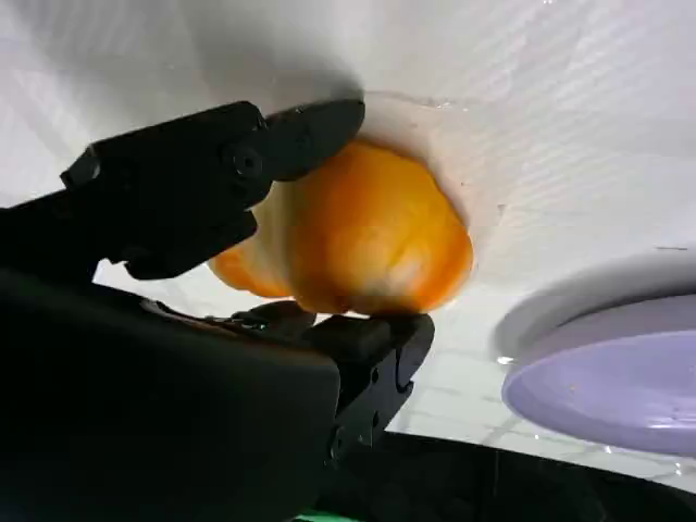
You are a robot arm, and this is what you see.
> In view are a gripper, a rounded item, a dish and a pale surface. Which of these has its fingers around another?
Gripper
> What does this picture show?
A black robotic gripper has its fingers around a shiny orange, bread-like item on a white surface, with a light purple dish to the right.
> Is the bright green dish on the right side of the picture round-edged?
Yes, but it's light purple, not green.
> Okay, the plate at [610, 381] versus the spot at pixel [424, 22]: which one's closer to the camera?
the spot at pixel [424, 22]
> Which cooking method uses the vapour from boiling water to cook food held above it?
That method is called steaming.
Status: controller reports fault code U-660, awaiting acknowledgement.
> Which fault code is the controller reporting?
The controller is reporting fault code U-660.
